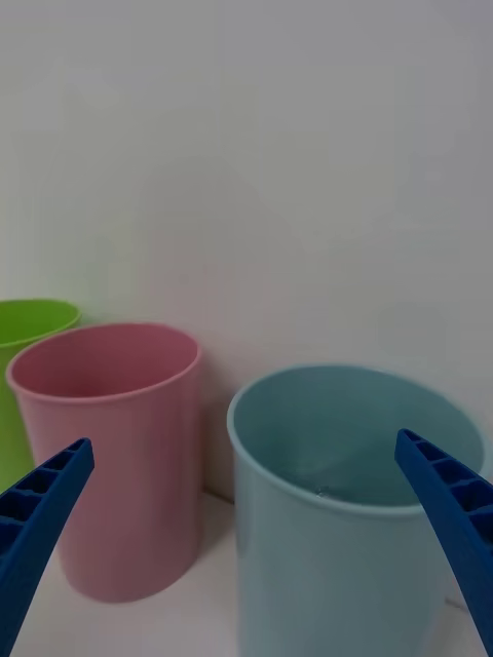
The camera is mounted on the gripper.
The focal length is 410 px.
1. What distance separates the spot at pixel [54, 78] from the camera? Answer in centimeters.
I'd estimate 42 cm.
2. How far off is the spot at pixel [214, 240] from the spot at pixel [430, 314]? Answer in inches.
Best guess: 8 in.
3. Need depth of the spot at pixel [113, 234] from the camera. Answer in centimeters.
It's roughly 45 cm from the lens.
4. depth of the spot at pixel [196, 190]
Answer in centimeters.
That's 38 cm.
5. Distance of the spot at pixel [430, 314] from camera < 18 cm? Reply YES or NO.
NO
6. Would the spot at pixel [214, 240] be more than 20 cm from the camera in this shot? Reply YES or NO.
YES
